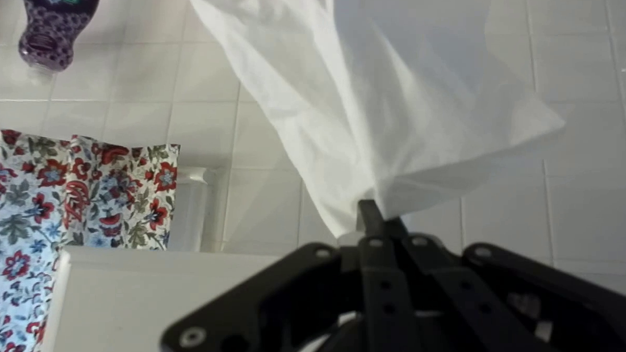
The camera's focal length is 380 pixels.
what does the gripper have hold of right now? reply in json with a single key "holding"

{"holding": "white cloth"}

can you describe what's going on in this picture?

a black gripper is reaching in from the bottom and pinching a piece of white fabric against a backdrop of white square tiles. on the left there's a flower-patterned cloth in red, blue and white draped by a pale surface, with part of a purple bottle above it.

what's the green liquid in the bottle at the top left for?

the liquid in that bottle looks purple, not green, and i can't tell what it's for.

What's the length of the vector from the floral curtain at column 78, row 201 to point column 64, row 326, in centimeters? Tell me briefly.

That's roughly 32.6 centimeters.

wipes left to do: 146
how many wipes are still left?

there are 146 wipes left to do.

